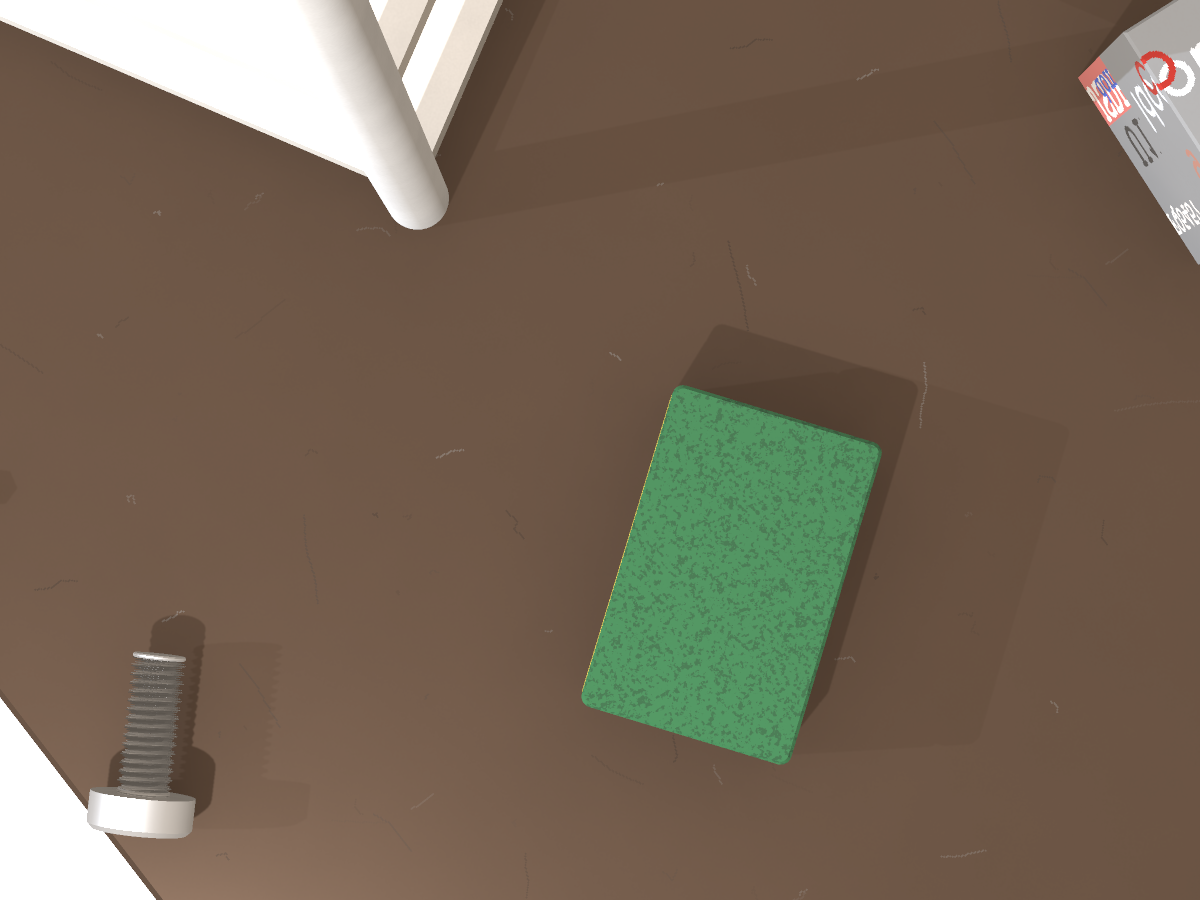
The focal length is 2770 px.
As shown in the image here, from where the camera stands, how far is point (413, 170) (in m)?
0.715

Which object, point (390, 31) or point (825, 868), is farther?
point (825, 868)

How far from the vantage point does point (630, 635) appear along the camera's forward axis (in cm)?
78.1

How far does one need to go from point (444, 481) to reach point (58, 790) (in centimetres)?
67.7

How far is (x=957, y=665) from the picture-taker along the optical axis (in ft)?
2.681

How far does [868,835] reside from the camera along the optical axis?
2.674 feet

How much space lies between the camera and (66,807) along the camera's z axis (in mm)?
1432

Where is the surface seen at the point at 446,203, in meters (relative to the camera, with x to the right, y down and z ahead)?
(-0.045, -0.073, 0.816)

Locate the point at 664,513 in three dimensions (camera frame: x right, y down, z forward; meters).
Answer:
(0.018, 0.018, 0.782)

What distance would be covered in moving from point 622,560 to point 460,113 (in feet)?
0.479

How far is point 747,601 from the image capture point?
781 millimetres

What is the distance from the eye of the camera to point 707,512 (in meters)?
0.782

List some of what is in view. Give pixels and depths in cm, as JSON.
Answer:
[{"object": "sponge", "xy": [731, 574], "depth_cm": 78.2}]

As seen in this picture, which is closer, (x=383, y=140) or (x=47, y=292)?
(x=383, y=140)

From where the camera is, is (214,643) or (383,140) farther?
(214,643)

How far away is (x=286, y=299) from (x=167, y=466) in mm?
61

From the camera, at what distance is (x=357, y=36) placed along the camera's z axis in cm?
53.9

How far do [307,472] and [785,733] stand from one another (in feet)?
0.532
